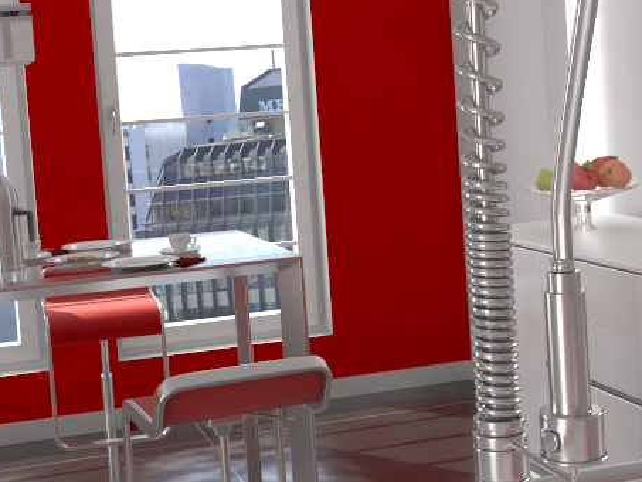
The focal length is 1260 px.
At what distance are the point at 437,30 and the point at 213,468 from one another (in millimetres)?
2323

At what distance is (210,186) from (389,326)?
1078 mm

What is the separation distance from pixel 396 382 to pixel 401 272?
0.52 metres

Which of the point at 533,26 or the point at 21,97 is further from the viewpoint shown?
the point at 21,97

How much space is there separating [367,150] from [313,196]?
1.11 ft

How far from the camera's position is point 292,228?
5932mm

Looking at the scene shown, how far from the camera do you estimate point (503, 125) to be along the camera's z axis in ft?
18.0

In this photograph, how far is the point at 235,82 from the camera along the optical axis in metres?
5.79

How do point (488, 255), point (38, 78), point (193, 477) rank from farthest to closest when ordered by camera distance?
point (38, 78) > point (193, 477) > point (488, 255)

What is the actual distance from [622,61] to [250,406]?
2.66 metres

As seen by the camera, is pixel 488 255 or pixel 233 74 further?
pixel 233 74

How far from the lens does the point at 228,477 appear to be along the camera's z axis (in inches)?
118

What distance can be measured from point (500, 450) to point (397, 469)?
3909mm

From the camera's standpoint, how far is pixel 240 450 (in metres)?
5.19

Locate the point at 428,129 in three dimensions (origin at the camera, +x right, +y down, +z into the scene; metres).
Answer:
(0.51, -0.53, 5.95)

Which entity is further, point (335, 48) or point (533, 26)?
point (335, 48)

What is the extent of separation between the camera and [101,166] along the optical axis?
5527 millimetres

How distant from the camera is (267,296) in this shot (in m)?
5.93

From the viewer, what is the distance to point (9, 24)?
3.37 metres

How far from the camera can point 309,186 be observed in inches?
234

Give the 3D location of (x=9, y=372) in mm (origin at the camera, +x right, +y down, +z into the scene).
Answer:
(-1372, 575, 5571)

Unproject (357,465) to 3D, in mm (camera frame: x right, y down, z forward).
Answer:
(141, 858, 4864)

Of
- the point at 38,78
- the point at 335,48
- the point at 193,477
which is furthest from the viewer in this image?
the point at 335,48
